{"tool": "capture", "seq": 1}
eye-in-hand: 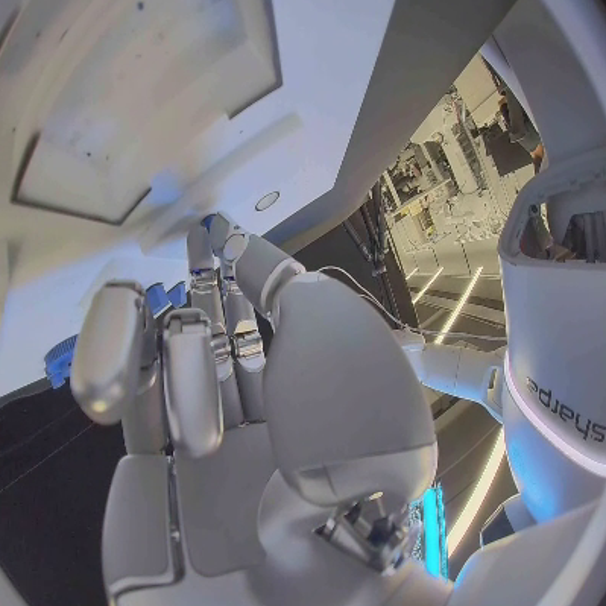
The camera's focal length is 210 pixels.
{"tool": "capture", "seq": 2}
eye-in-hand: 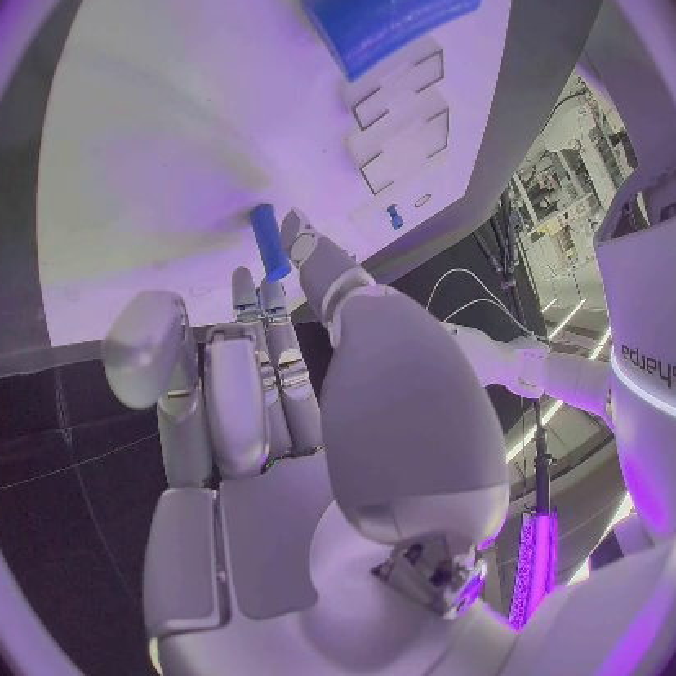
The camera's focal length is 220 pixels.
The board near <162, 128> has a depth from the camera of 57mm.
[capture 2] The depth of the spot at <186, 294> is 182mm.
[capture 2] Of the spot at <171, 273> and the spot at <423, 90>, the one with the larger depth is the spot at <171, 273>.
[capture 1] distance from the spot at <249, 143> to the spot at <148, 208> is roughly 57mm
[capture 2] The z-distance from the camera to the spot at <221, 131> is 76mm.
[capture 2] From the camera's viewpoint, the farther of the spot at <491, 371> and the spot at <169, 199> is the spot at <491, 371>.
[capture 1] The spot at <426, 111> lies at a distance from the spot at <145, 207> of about 281mm.
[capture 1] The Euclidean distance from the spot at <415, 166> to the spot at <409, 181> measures 226mm.
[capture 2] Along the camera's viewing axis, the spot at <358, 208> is 200mm out.
